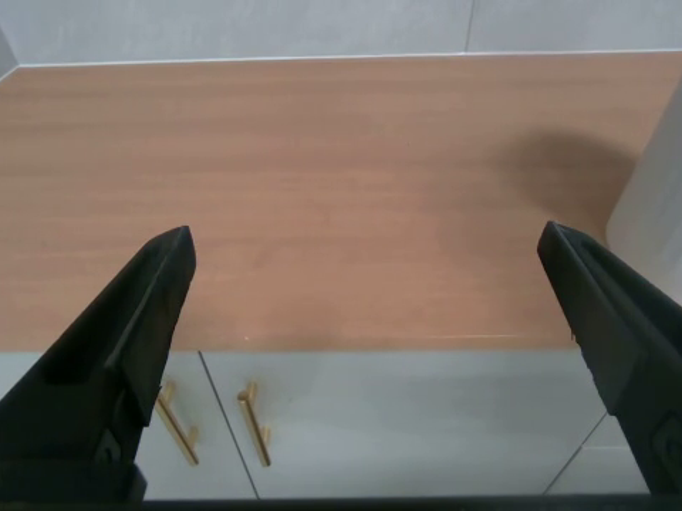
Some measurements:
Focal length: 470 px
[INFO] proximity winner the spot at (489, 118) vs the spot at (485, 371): spot at (485, 371)
